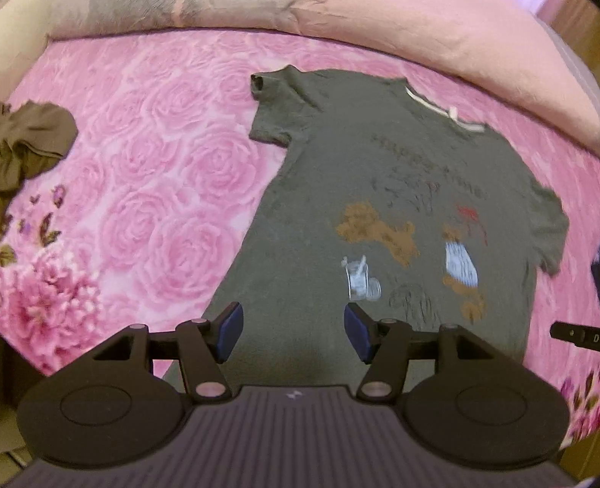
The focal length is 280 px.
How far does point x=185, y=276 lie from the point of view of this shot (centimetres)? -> ~32.6 cm
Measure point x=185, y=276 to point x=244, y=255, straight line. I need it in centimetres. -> ~7.8 cm
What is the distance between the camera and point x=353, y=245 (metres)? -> ~0.353 m
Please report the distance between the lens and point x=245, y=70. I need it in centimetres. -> ~43.4 cm
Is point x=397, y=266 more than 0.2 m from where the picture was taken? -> yes
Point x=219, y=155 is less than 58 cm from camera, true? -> yes
